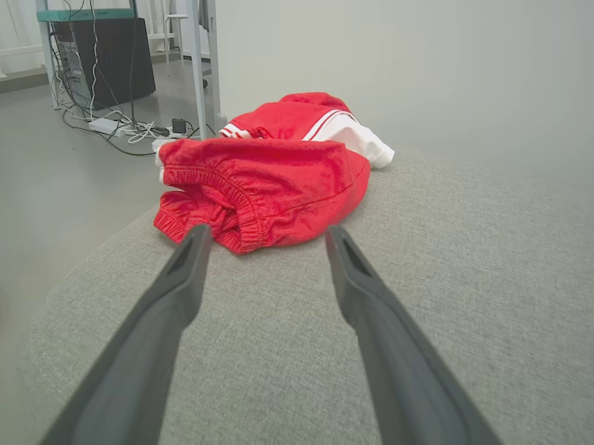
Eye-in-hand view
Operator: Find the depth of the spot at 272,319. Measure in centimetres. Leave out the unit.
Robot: 20.2
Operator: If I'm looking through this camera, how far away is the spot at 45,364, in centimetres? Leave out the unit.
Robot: 17.1
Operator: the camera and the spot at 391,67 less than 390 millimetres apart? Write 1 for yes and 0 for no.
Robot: 0
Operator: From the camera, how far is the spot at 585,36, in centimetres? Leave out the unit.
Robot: 53.5
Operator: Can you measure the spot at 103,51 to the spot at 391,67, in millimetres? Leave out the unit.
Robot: 1476
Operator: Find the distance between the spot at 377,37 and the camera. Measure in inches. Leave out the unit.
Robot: 26.1
